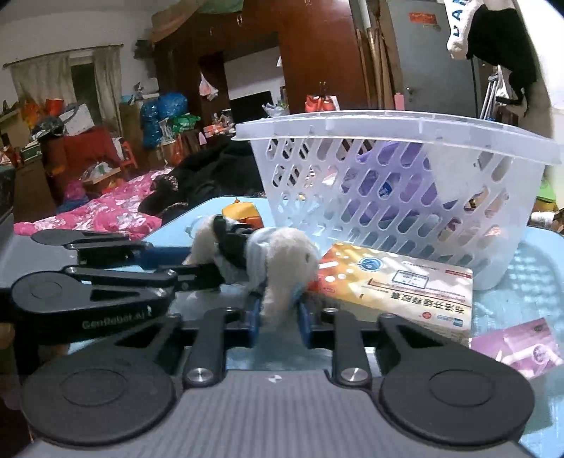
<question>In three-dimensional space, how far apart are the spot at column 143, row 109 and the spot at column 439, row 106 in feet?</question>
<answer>Around 11.2 feet.</answer>
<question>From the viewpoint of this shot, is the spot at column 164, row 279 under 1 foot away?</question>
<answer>Yes.</answer>
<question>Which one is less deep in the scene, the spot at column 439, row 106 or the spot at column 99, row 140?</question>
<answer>The spot at column 439, row 106.</answer>
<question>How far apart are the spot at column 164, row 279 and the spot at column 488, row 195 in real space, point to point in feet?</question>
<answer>Around 0.7 feet.</answer>
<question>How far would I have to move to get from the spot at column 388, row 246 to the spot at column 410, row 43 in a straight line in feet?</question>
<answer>Around 8.6 feet.</answer>
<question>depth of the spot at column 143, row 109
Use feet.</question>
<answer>Around 9.1 feet.</answer>
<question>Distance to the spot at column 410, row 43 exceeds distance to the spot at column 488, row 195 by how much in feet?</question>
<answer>Around 5.3 feet.</answer>
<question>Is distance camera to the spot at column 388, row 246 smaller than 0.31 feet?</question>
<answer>No.</answer>
